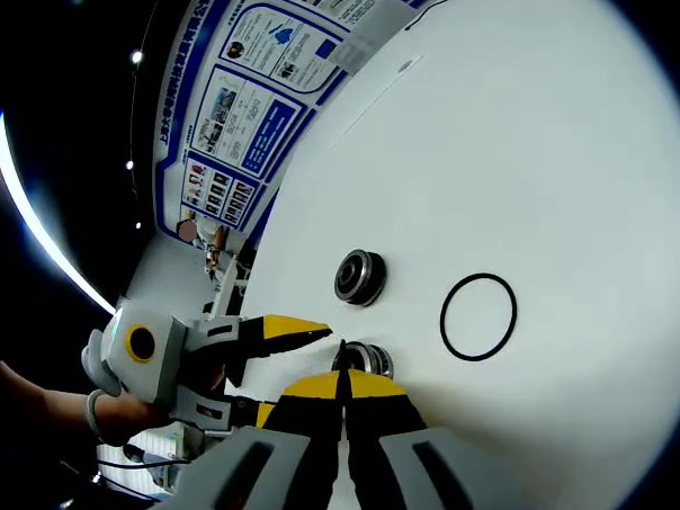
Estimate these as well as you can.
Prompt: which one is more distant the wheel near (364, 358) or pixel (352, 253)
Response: pixel (352, 253)

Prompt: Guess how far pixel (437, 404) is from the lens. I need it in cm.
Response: 9.5 cm

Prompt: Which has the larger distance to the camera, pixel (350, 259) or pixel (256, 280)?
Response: pixel (256, 280)

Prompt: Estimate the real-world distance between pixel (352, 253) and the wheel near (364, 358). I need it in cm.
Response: 8.5 cm

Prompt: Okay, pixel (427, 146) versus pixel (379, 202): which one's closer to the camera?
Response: pixel (427, 146)

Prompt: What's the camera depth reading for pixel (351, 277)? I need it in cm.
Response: 17.3 cm

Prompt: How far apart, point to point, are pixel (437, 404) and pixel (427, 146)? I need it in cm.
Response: 20.0 cm

